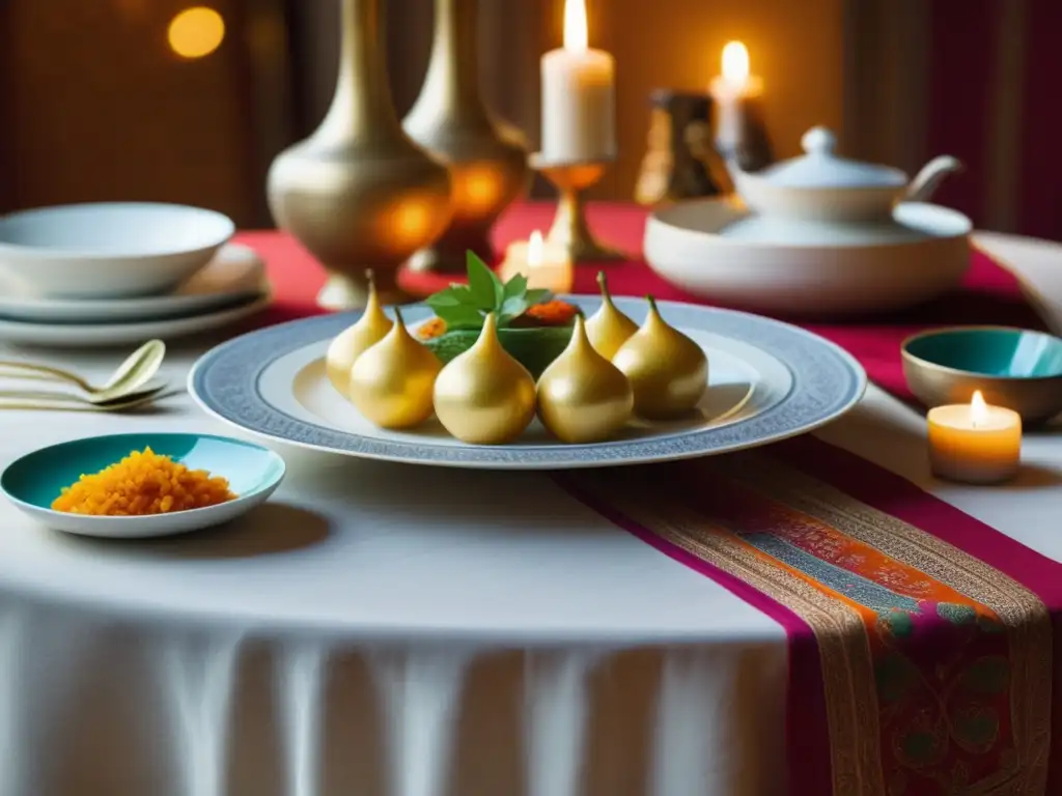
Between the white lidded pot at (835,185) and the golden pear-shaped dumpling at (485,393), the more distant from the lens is the white lidded pot.
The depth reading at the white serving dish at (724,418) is 1155 millimetres.
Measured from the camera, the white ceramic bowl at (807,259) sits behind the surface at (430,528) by 303 millimetres.
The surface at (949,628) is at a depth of 978 millimetres.
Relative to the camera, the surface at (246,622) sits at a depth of 977 millimetres.
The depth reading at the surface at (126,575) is 1012 millimetres.
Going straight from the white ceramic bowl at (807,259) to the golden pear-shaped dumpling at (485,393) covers 354 millimetres.
